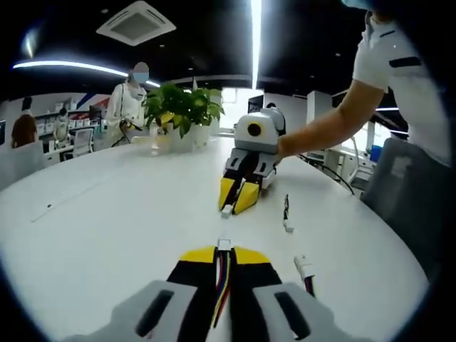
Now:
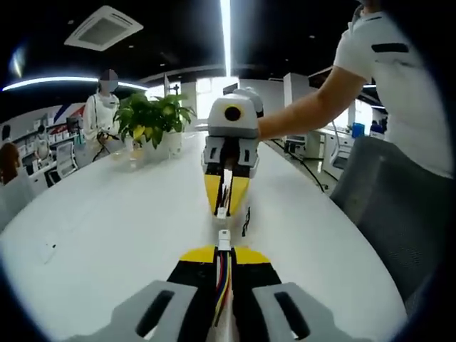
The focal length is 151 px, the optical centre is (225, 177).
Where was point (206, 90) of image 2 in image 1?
[231, 100]
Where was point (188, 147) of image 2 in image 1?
[212, 147]
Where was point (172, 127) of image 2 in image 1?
[199, 121]
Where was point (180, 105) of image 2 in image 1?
[211, 101]
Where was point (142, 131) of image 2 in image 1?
[171, 118]
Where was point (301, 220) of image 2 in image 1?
[338, 214]
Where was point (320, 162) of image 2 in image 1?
hidden
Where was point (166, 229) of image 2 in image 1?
[189, 205]
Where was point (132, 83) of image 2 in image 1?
[160, 84]
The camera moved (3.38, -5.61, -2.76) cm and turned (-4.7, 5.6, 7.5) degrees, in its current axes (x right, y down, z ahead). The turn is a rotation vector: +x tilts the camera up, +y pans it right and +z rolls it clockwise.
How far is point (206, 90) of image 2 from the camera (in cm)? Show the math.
Match in image 1: (231, 100)
Lens distortion: too large to triangulate
Depth by eye ~ 486.2 cm
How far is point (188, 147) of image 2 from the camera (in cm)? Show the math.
Match in image 1: (212, 147)
Lens distortion: small
Corrected for the turn = (212, 147) rotated by (4.7, -5.6, -7.5) degrees = (192, 136)
Shift in y = 136 - 147 = -11 px
Pixels from centre = 136 - 177 = -41 px
Depth = (focal length * move down - pixels from centre * move ahead) / shift = (151 * (-5.61) - (-41) * (-2.76)) / (-11) = (-847.11 - 113.16) / (-11) = -960.27 / (-11) = 87.3 cm
